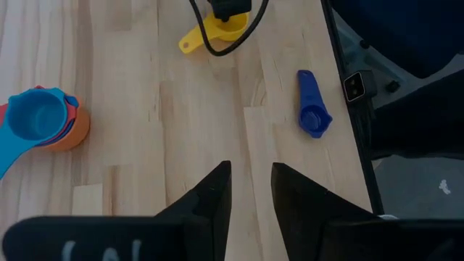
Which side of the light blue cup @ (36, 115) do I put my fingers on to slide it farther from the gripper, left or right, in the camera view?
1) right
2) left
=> 1
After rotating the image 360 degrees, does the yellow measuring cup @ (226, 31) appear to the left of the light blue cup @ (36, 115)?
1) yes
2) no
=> 2
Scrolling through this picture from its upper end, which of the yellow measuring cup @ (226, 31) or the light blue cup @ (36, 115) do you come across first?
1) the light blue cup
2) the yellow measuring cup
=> 2
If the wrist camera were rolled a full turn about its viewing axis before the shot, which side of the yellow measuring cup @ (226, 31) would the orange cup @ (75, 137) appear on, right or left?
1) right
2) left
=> 2
